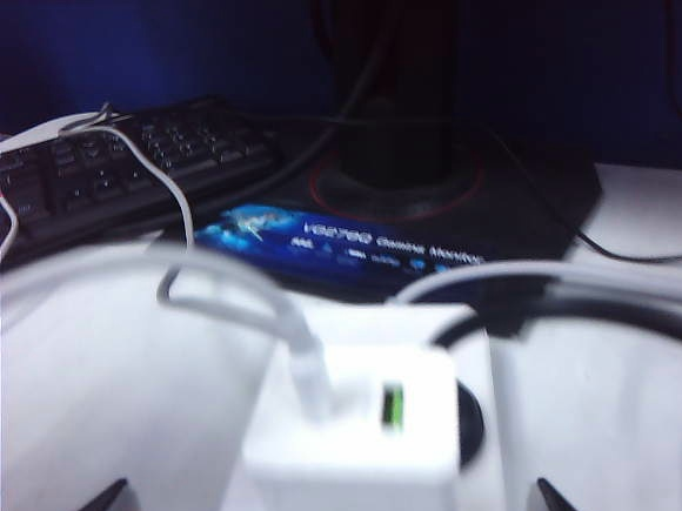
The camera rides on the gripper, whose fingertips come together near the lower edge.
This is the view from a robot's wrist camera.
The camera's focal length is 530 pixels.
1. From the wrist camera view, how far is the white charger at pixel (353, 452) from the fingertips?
0.010 m
